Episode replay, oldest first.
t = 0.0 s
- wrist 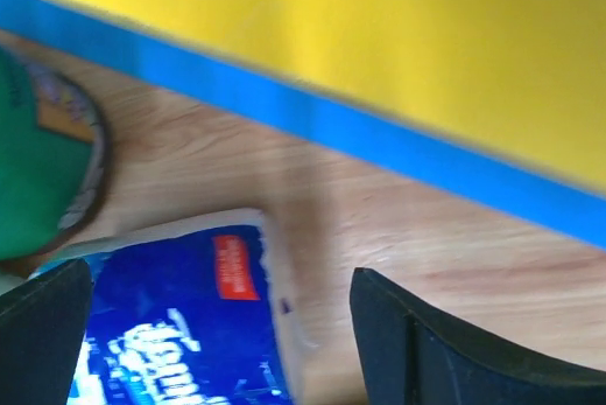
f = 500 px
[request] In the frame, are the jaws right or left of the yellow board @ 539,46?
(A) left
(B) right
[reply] A
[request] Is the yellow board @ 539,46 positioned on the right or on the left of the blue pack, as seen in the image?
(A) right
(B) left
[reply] A
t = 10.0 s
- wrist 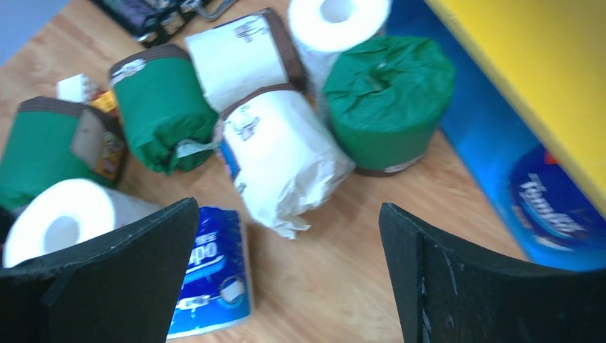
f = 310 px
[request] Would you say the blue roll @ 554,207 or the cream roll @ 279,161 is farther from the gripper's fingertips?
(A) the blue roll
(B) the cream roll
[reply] A
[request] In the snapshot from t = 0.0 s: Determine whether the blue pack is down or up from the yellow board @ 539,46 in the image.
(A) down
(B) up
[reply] A
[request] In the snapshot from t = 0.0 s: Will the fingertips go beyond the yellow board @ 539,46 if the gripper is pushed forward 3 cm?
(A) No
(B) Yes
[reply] A
